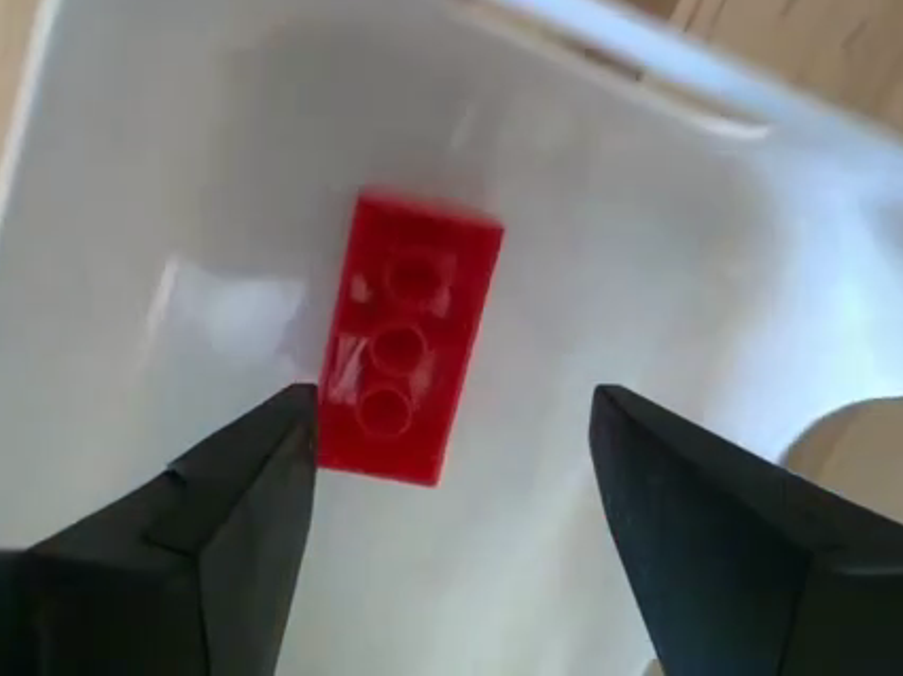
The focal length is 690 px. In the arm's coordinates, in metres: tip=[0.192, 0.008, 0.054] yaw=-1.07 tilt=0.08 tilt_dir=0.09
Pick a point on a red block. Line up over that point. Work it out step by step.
Red block: at (425, 244)
Spot straight below the gripper: (444, 336)
Error right in the picture ≈ -0.005 m
Error up in the picture ≈ 0.020 m
Picture right, in the arm's axes = (cos(yaw), sin(yaw)) = (cos(-1.07), sin(-1.07)) = (0.480, -0.877)
Picture up, in the arm's axes = (-sin(yaw), cos(yaw)) = (0.877, 0.480)
Move = error right × picture right + error up × picture up = -0.005 × (0.480, -0.877) + 0.020 × (0.877, 0.480) = (0.015, 0.014) m
Target = tip + move = (0.192, 0.008) + (0.015, 0.014) = (0.207, 0.022) m
Length of the move = √(0.015² + 0.014²) = 0.021 m
Lined up before the move (within 0.02 m)? 0.021 ≥ 0.02, so no
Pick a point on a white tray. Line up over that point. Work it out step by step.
White tray: at (768, 272)
Spot straight below the gripper: (444, 336)
Error right in the picture ≈ 0.081 m
Error up in the picture ≈ 0.009 m
Picture right, in the arm's axes = (cos(yaw), sin(yaw)) = (cos(-1.07), sin(-1.07)) = (0.480, -0.877)
Picture up, in the arm's axes = (-sin(yaw), cos(yaw)) = (0.877, 0.480)
Move = error right × picture right + error up × picture up = 0.081 × (0.480, -0.877) + 0.009 × (0.877, 0.480) = (0.047, -0.067) m
Target = tip + move = (0.192, 0.008) + (0.047, -0.067) = (0.239, -0.059) m
Length of the move = √(0.047² + (-0.067)²) = 0.082 m
Lined up before the move (within 0.02 m)? 0.082 ≥ 0.02, so no
